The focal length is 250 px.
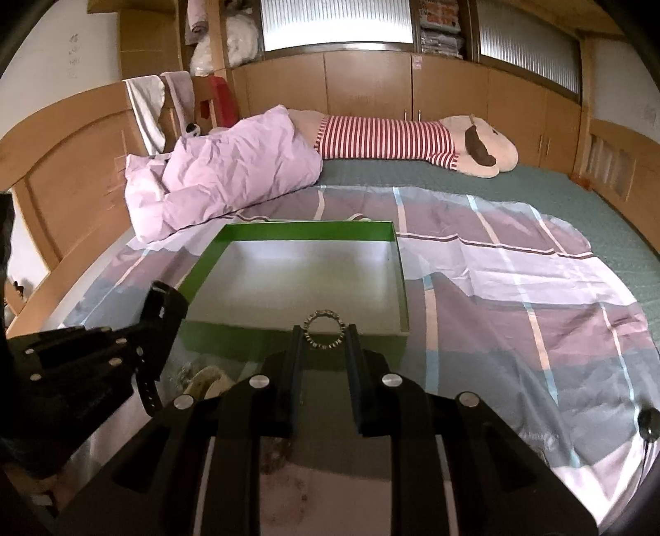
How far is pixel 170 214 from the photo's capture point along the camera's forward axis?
1.641 feet

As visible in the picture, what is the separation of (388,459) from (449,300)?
216 mm

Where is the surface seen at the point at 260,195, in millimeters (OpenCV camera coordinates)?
(-161, -181, 596)

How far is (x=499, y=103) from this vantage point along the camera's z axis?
790 mm

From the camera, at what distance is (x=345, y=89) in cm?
91.7

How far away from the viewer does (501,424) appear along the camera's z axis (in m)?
0.048

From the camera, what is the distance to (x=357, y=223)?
374 mm

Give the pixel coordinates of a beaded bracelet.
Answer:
[324,332]

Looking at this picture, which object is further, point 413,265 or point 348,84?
point 348,84

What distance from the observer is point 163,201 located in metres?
0.497

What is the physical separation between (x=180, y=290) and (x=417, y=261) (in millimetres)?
354

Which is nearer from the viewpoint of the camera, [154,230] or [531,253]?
[531,253]

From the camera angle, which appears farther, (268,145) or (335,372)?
(268,145)

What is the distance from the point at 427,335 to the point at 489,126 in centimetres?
93.1

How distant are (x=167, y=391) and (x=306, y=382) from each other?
0.177 m

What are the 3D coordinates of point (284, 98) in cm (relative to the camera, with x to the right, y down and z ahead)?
(-19.1, -78.5, 97.2)

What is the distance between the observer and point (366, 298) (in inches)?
13.59

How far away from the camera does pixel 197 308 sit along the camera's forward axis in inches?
12.50
